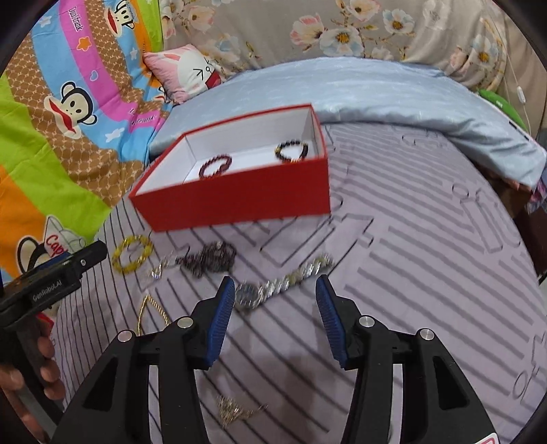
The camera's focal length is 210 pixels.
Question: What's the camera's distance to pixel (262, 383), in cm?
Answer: around 12.1 centimeters

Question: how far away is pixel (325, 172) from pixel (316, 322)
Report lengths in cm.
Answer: around 12.1 centimeters

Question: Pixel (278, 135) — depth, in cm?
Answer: around 32.3 centimeters

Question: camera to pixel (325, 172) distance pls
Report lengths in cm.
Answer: around 17.2 centimeters

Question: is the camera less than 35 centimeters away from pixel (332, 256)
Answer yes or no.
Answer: yes

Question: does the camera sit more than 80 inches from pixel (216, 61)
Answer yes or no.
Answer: no

